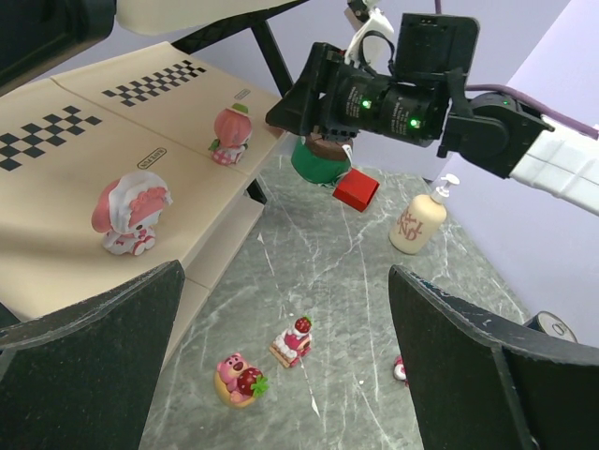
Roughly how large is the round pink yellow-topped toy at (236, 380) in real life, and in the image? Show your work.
True span ≈ 6.1 cm
Endpoints: (221, 362), (254, 401)
Span in pixels = √((254 - 221)² + (401 - 362)²) = 51 px
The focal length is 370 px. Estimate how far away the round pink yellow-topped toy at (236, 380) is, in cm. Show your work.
Depth = focal length · true span / span in pixels = 370 · 6.1 / 51 = 44.3 cm
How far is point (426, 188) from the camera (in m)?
1.08
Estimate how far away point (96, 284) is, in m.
0.24
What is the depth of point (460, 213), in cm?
105.9
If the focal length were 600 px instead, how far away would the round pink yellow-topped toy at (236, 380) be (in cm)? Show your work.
Depth = focal length · true span / span in pixels = 600 · 6.1 / 51 = 71.8 cm
